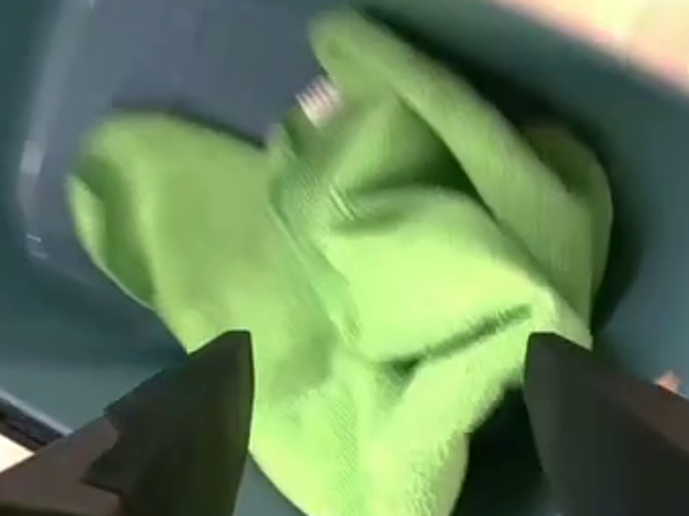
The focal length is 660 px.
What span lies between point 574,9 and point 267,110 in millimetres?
124

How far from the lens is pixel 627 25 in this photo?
9.26 inches

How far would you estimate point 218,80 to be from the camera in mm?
273

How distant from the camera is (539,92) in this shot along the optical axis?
0.759ft

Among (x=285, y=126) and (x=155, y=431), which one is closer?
(x=155, y=431)

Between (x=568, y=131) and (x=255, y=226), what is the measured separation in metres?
0.13

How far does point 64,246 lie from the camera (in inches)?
11.70

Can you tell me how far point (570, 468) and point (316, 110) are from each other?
19.5cm

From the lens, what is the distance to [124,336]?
280 millimetres

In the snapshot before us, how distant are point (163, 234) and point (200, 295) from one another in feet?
0.10

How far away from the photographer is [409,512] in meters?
0.19

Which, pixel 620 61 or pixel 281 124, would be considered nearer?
pixel 620 61

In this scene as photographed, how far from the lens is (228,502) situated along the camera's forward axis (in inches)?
3.56

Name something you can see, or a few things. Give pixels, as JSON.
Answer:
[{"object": "green towel", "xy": [374, 246]}]

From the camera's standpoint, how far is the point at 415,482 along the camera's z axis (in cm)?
18.5

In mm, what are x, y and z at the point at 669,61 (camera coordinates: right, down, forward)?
(117, -70, 235)

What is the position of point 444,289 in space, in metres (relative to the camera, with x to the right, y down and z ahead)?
(0.027, 0.009, 0.180)

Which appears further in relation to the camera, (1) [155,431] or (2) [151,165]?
(2) [151,165]
